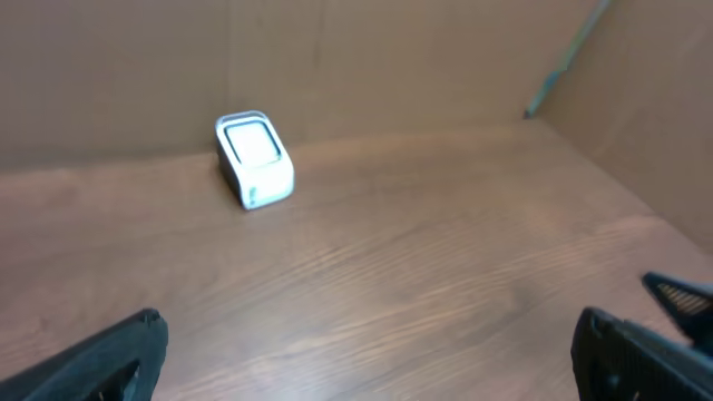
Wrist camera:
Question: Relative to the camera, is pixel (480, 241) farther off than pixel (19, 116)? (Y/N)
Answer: Y

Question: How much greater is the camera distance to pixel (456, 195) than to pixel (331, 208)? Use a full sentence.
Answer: Compared with pixel (331, 208), pixel (456, 195) is farther from the lens by 10.3cm.

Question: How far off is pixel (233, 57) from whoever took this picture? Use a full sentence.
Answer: The camera's distance to pixel (233, 57) comes out to 54.2cm.

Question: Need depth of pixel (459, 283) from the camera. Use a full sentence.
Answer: From the look of it, pixel (459, 283) is 56.5cm from the camera.

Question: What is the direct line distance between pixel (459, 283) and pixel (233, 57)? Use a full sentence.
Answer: The vector from pixel (459, 283) to pixel (233, 57) has a length of 48.9cm.

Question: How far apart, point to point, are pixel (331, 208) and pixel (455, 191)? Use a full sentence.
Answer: From pixel (331, 208) to pixel (455, 191) it is 26.5cm.

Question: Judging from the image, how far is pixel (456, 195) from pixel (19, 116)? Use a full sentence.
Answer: The actual distance between pixel (456, 195) and pixel (19, 116) is close to 69.4cm.

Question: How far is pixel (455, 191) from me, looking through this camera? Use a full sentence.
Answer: The range from the camera to pixel (455, 191) is 72.0cm.

